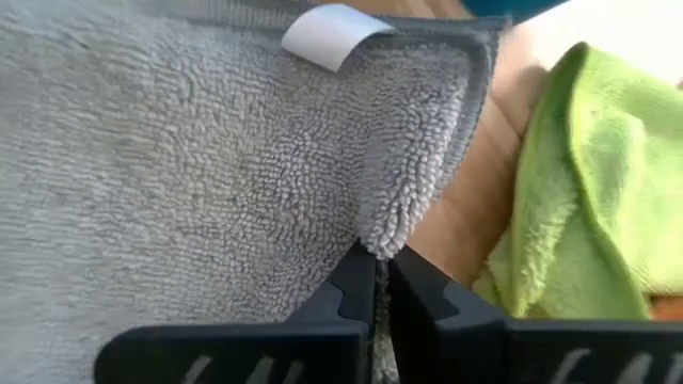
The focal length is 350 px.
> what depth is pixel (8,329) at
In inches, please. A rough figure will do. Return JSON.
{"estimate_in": 4}
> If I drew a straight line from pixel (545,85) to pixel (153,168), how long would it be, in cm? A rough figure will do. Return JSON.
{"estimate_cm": 16}
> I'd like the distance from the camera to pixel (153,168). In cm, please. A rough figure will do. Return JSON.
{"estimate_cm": 11}
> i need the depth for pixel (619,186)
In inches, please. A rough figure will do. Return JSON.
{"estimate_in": 5}
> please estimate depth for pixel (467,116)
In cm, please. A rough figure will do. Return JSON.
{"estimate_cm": 12}
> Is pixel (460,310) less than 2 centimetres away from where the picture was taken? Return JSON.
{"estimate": false}
